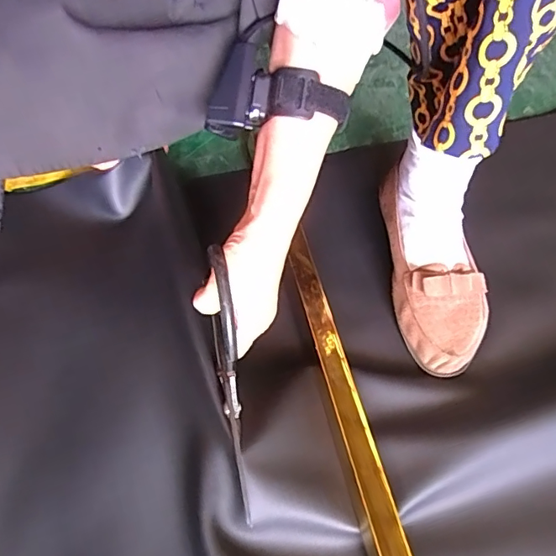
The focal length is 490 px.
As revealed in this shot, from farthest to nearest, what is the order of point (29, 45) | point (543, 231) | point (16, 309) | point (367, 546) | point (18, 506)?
point (543, 231) > point (16, 309) > point (18, 506) > point (367, 546) > point (29, 45)

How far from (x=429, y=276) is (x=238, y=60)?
0.260 meters

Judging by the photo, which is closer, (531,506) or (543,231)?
(531,506)

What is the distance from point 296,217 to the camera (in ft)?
1.263

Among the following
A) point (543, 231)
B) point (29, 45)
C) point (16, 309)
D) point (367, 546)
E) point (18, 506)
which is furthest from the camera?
point (543, 231)

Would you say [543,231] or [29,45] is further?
[543,231]

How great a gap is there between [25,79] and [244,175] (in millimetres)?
321

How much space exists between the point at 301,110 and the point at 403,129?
0.336 metres

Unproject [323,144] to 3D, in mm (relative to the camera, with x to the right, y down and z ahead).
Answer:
(35, -104, 381)

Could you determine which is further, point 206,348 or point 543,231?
point 543,231

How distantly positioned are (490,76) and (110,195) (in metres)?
0.429

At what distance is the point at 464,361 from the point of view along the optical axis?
1.567 ft

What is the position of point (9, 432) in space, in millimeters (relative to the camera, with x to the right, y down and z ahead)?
(-262, 151, 479)

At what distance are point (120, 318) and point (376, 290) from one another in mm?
275

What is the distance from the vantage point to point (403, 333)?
49.6cm

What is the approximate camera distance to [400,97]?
2.253 feet

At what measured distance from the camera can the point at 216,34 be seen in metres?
0.410

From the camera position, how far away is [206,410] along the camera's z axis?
420 millimetres

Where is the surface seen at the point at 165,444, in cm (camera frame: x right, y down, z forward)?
(-10.2, 15.1, 44.6)

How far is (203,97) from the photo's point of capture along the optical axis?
424mm

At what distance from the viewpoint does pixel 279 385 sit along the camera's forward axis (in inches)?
18.03

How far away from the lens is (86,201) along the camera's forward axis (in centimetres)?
57.5

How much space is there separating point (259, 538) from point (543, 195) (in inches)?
20.66
